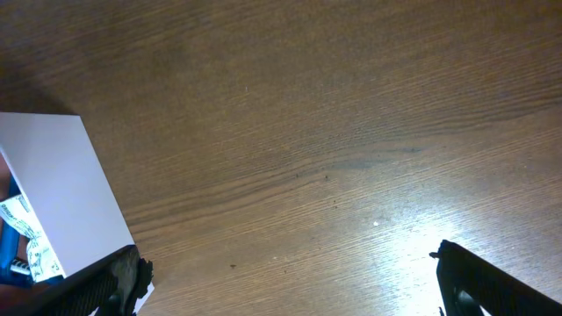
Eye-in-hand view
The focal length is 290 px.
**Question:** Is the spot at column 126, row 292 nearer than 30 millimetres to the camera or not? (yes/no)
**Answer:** no

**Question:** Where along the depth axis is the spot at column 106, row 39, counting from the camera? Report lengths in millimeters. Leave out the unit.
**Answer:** 268

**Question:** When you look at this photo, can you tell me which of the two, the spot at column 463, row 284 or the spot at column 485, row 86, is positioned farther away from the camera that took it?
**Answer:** spot at column 485, row 86

